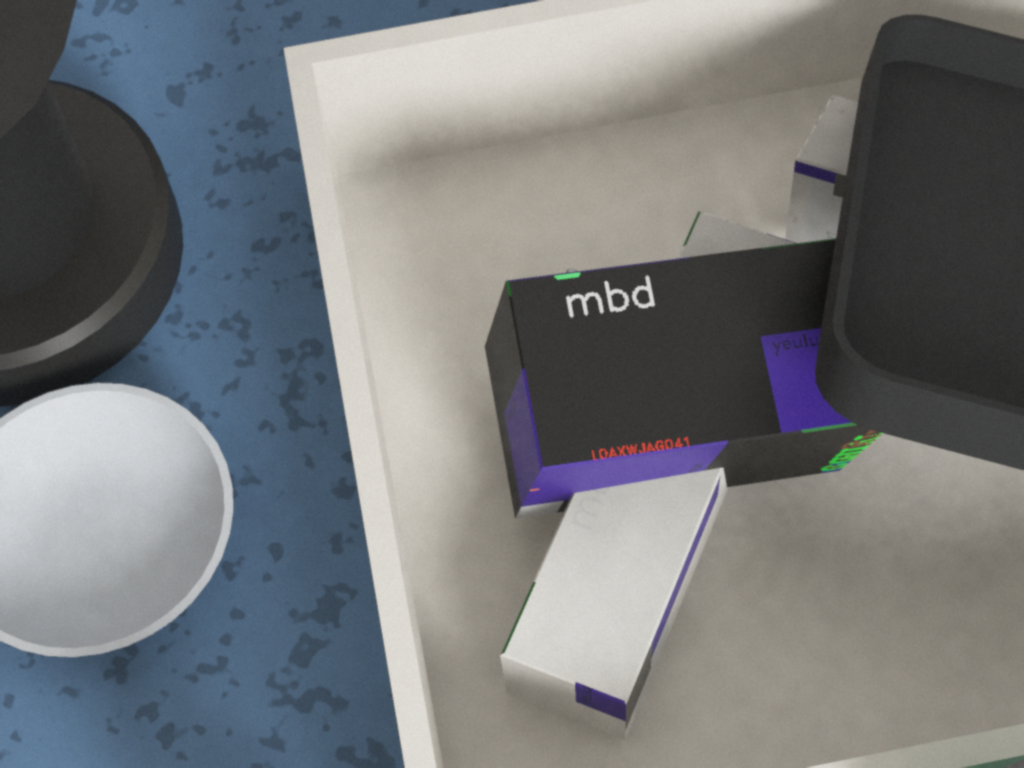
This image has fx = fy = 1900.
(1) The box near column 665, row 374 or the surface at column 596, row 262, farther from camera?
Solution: The surface at column 596, row 262 lies farther out.
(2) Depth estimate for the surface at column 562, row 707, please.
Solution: The camera is 0.630 m from the surface at column 562, row 707.
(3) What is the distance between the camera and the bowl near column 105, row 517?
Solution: Maybe 0.679 m.
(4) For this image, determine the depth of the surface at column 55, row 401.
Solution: Depth: 0.676 m.
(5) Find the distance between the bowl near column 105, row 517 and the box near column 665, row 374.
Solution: ~0.214 m
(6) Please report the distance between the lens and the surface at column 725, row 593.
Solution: Maybe 0.656 m.
